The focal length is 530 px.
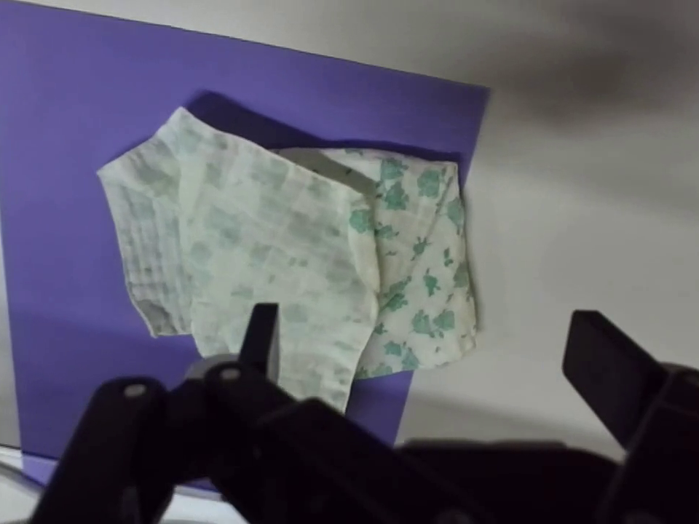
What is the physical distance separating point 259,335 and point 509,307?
0.771 feet

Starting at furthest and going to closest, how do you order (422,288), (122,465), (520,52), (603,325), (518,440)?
(518,440)
(422,288)
(520,52)
(603,325)
(122,465)

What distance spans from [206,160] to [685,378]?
22.7cm

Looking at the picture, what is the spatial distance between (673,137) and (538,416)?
0.194 metres

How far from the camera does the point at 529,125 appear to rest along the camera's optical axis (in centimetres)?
29.0

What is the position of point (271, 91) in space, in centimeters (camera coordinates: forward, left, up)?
(27.8, 4.1, 8.9)

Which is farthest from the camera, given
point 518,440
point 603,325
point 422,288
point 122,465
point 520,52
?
point 518,440

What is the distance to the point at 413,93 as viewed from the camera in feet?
0.923

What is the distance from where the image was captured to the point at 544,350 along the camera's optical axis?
34.9cm

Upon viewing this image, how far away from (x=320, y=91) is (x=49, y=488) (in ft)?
0.777

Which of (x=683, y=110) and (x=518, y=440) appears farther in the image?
(x=518, y=440)

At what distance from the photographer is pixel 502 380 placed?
35.8cm

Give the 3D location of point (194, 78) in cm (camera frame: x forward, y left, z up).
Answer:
(27.5, 8.0, 9.6)

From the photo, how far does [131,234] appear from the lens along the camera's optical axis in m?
0.306

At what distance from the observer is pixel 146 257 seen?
1.023ft

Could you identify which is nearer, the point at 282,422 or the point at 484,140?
the point at 282,422

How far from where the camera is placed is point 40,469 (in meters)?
0.376

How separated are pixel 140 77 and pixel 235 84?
0.163 ft

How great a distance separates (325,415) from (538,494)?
0.119 feet

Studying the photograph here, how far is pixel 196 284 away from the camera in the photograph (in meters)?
0.300

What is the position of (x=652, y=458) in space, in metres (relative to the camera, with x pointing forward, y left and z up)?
(0.087, -0.048, -0.031)

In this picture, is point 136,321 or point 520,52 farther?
point 136,321

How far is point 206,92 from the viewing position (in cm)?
27.8
